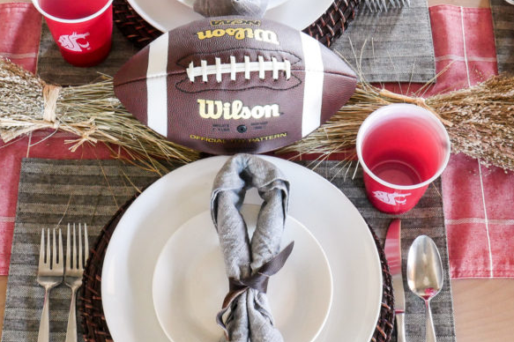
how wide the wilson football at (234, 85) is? about 142 millimeters
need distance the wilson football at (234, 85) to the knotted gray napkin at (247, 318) about 236 millimeters
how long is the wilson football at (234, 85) about 254 millimeters
